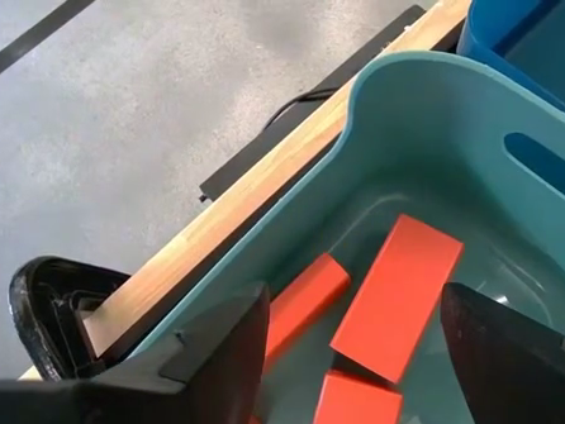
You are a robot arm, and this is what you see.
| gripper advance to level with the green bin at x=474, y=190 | 0.076 m |
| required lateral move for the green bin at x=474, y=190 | Right |
